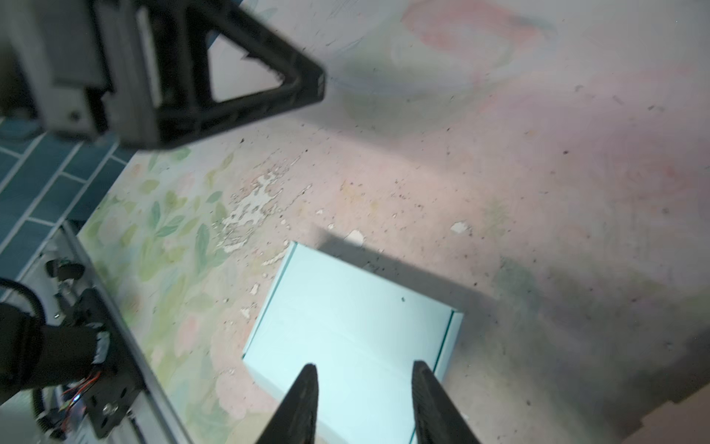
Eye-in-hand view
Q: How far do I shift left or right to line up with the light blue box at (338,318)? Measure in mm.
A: 15 to the left
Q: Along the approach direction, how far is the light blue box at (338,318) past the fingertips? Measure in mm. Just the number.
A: 84
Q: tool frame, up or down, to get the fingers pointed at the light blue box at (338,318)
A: down
